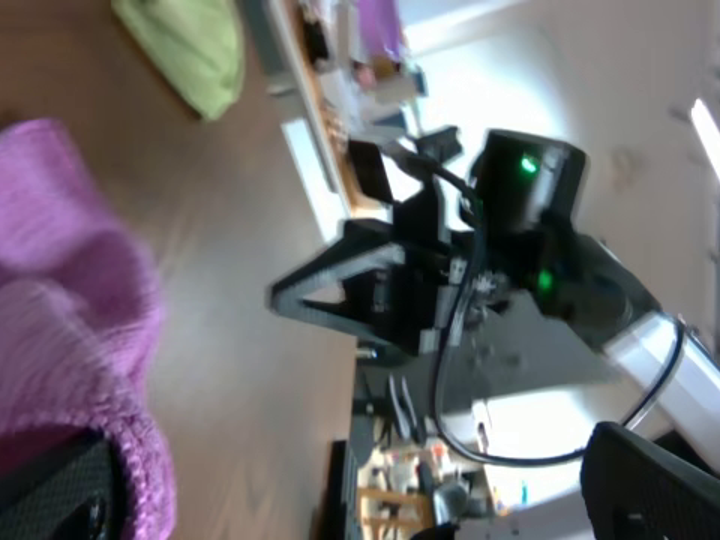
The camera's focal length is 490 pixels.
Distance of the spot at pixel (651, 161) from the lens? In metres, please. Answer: 3.432 m
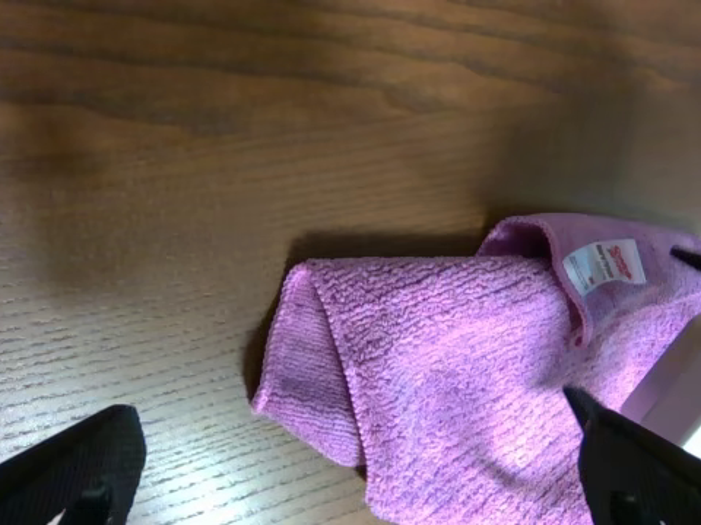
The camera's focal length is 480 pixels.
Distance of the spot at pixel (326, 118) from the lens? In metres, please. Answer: 0.185 m
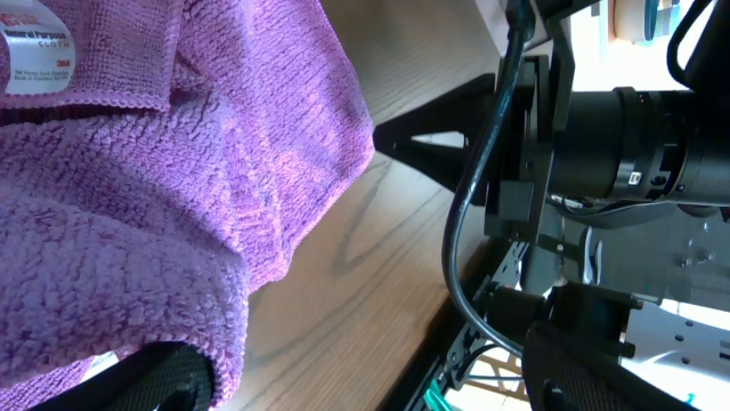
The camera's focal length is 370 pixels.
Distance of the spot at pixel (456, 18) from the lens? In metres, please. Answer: 0.382 m
